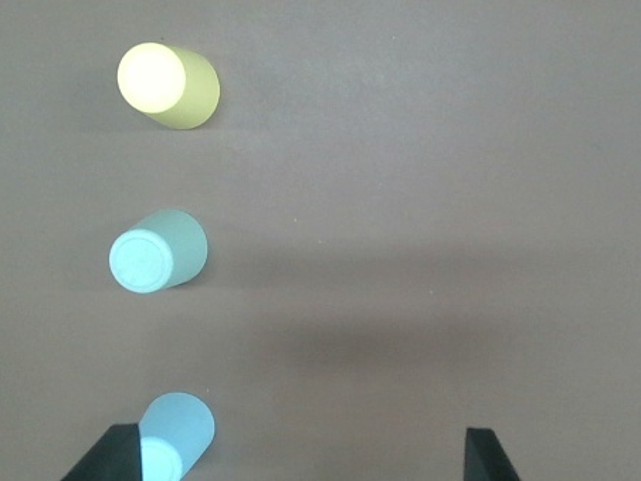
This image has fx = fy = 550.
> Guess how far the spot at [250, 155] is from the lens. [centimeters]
54.4 centimeters
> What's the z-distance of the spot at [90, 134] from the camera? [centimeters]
55.0 centimeters
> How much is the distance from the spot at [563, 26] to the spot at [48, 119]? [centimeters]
50.6 centimeters
